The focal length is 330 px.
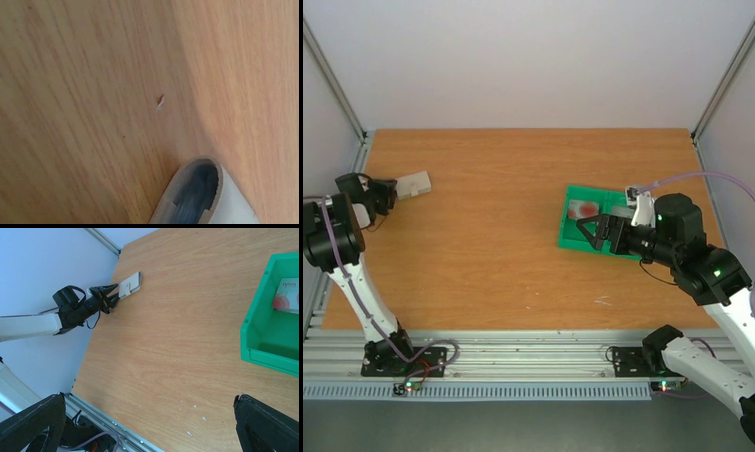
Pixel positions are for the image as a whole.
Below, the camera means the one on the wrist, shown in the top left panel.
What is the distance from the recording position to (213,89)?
131 mm

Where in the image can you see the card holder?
(197,217)

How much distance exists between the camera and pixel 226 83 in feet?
0.46

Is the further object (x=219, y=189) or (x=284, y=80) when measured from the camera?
(x=284, y=80)

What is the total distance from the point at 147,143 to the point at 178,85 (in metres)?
0.02

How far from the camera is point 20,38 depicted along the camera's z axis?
2.70 inches

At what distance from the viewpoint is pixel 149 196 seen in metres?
0.10

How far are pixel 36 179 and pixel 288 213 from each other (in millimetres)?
237

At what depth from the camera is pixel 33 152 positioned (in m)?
0.07

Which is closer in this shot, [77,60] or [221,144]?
[77,60]

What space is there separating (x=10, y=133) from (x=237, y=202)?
0.259 ft

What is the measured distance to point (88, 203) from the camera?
0.09m

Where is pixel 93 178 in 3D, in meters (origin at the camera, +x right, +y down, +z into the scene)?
(-0.014, 0.017, 0.086)

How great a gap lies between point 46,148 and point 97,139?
15 mm

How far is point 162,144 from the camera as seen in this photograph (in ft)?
0.35

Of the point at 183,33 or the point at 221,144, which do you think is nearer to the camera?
the point at 183,33

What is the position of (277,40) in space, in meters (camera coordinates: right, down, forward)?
(0.073, -0.041, 0.183)

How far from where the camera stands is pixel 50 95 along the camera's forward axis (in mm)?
75
